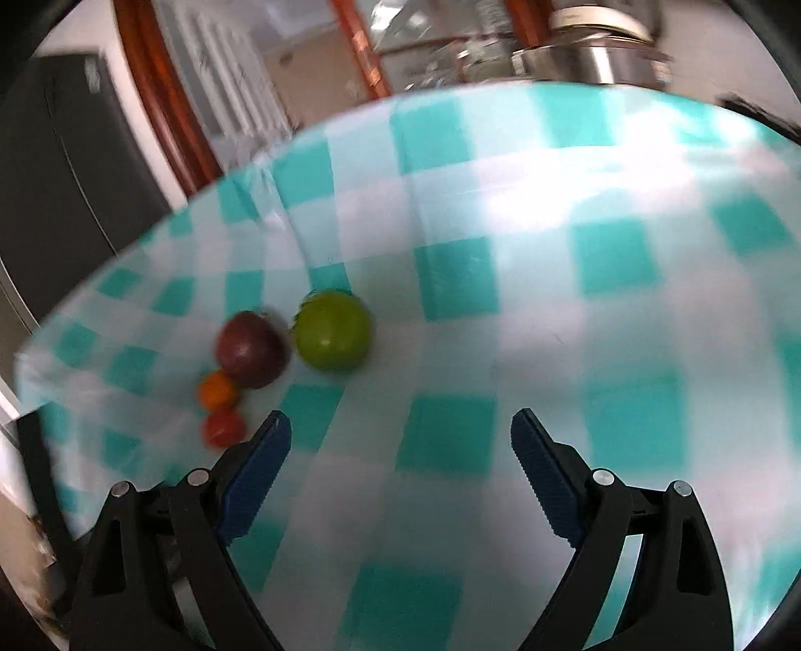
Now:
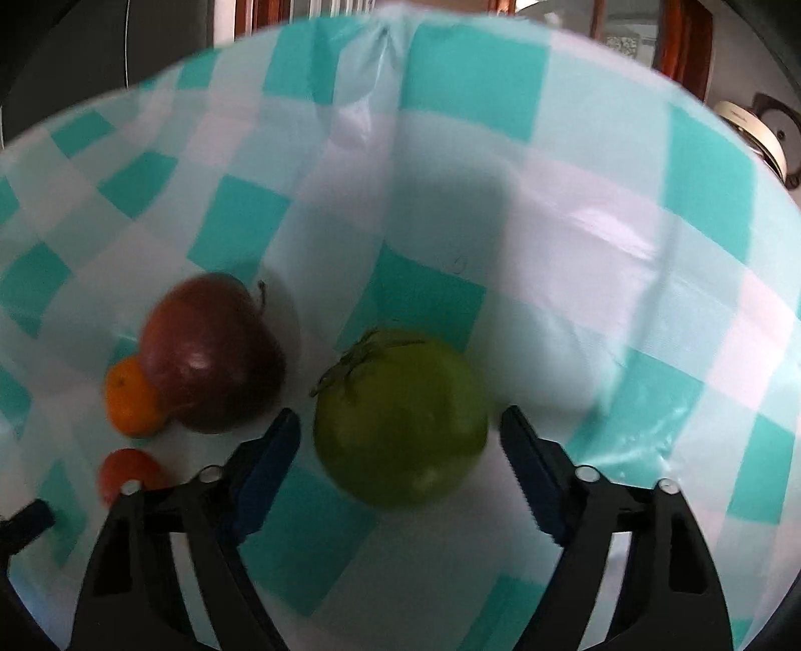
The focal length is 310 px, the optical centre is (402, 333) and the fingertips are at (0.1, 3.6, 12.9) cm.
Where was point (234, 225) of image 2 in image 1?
[242, 295]
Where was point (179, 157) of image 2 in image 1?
[196, 276]
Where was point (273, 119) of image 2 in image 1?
[237, 235]
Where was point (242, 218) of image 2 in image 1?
[245, 291]
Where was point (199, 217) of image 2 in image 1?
[222, 299]
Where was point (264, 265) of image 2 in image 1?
[263, 307]
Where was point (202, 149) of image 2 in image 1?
[208, 266]
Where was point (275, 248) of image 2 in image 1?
[265, 297]
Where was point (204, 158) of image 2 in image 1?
[211, 270]
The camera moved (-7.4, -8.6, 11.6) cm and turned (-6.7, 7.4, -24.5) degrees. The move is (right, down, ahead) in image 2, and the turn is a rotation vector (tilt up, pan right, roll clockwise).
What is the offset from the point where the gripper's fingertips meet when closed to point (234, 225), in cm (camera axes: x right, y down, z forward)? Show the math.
Match in image 1: (242, 295)
Lens distortion: too large to triangulate
Estimated depth ≈ 13.7 cm
Right of the camera ≈ -8.8 cm
Down from the camera ≈ -5.6 cm
From the fingertips = (right, down, depth) − fingertips = (-8.8, -5.6, 13.7) − (0.1, 3.6, 12.9) = (-8.9, -9.2, 0.8) cm
Between the fingers? no
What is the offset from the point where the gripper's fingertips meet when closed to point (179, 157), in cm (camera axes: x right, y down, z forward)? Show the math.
Match in image 1: (196, 276)
Lens distortion: too large to triangulate
Estimated depth ≈ 14.8 cm
Right of the camera ≈ -15.7 cm
Down from the camera ≈ -12.3 cm
From the fingertips = (right, down, depth) − fingertips = (-15.7, -12.3, 14.8) − (0.1, 3.6, 12.9) = (-15.8, -15.9, 1.9) cm
Between the fingers? no
